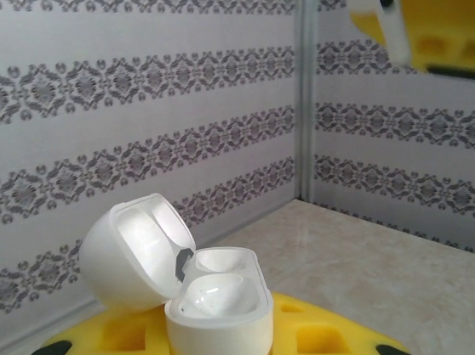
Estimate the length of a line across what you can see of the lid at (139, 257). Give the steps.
Real size: about 2.1 cm
Edges: (108, 212), (168, 300)
Apparent size = sqrt((168 - 108)^2 + (300 - 212)^2) = 107 px
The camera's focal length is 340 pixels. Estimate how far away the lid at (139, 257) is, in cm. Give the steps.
Depth = focal length * real size / apparent size = 340 * 2.1 / 107 = 6.7 cm
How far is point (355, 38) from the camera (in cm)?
69.9
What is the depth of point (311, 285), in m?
0.548
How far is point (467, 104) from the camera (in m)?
0.589
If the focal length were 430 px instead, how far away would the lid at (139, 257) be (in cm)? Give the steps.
Depth = focal length * real size / apparent size = 430 * 2.1 / 107 = 8.4 cm
